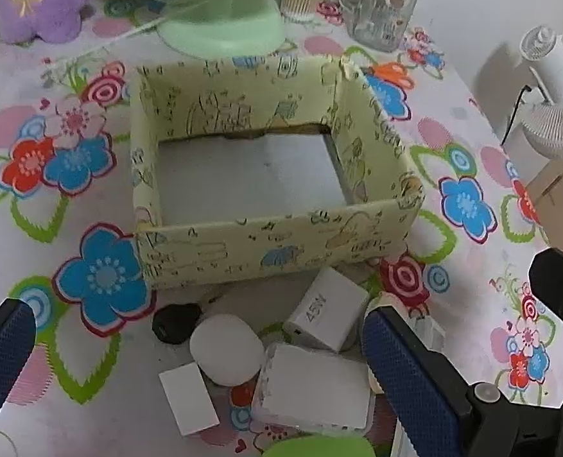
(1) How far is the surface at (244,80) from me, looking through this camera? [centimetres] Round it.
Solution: ~31 cm
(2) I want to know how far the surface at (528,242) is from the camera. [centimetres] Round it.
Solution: ~40 cm
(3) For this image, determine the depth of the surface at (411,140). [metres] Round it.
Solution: ~0.43 m
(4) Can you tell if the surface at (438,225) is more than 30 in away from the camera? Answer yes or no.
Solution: No
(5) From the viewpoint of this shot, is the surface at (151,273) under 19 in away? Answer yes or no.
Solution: Yes
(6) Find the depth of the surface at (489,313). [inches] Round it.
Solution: ~14 in
